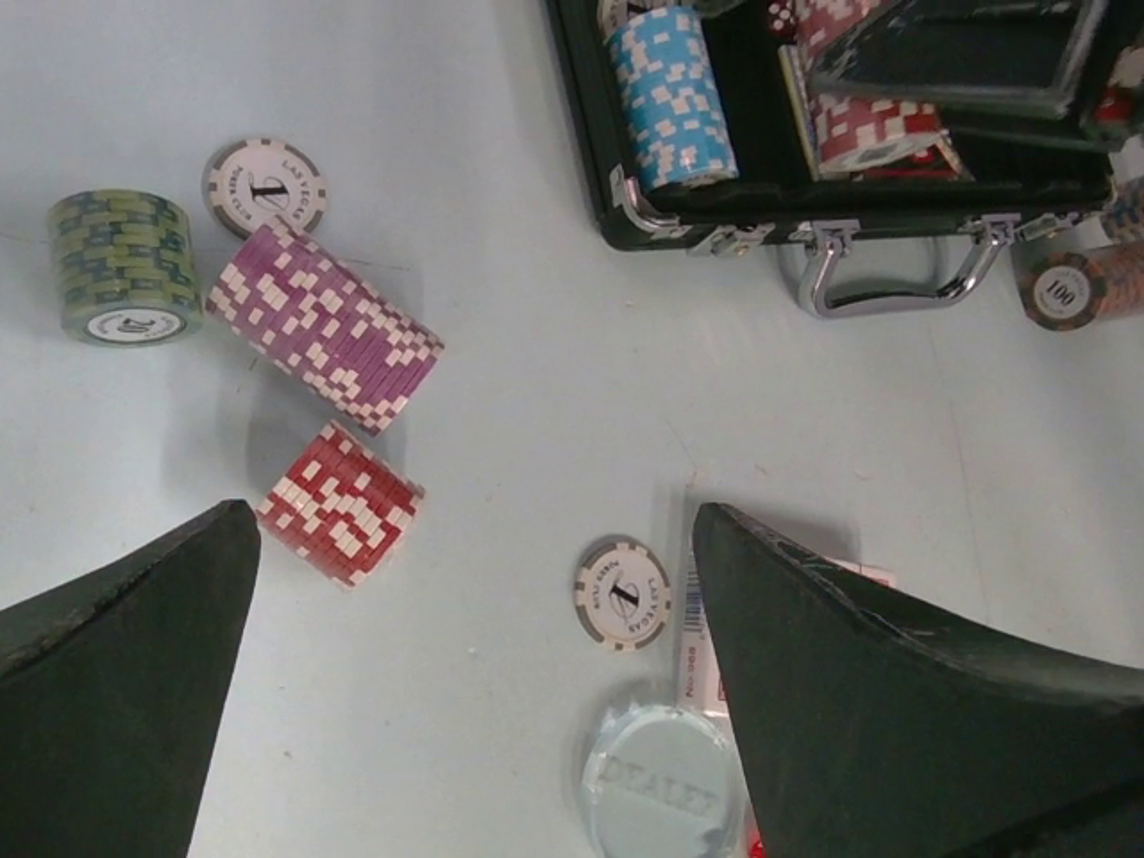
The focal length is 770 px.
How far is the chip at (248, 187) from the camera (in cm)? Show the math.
Actual size ≈ 4.2 cm
Edge pixels: (205, 191), (325, 181)
Size in the image = sqrt((325 - 205)^2 + (191 - 181)^2) = 120 px
Depth = focal length * actual size / size in the image = 770 * 4.2 / 120 = 26.9 cm
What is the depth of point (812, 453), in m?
0.34
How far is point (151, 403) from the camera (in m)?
0.25
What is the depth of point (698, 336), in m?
0.33
